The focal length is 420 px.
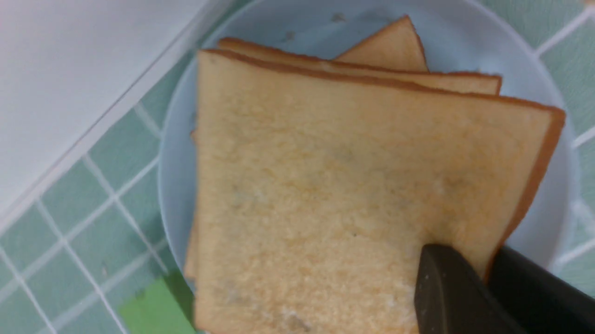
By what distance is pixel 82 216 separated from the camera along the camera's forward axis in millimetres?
260

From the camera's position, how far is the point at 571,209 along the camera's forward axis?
17.9 centimetres

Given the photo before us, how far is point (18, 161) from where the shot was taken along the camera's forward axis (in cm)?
25.6

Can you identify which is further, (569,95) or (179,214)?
(179,214)

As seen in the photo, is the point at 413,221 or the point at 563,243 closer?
the point at 413,221

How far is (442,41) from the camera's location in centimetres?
18.6

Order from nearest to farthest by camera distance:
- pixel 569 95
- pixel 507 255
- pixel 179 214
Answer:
pixel 507 255
pixel 569 95
pixel 179 214

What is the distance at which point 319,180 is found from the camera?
130 mm

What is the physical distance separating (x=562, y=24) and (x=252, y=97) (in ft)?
0.443

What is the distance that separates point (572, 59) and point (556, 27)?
0.015 meters

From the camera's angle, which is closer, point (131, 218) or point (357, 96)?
point (357, 96)

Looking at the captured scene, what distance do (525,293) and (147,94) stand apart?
212 millimetres

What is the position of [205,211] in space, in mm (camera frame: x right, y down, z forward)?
(-31, 13, 138)

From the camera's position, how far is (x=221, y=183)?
13.7 centimetres

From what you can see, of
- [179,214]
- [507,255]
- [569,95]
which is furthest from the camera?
[179,214]

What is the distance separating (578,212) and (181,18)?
8.31 inches

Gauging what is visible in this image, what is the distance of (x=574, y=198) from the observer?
17.9 cm

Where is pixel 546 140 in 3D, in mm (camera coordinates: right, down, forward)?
(65, -8, 111)

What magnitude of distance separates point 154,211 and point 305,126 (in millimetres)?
149

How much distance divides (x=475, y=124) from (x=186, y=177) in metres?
0.154

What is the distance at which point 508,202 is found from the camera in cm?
11.3

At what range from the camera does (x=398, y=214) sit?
124mm

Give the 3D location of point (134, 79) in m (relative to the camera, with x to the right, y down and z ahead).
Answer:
(-0.094, -0.053, 0.239)
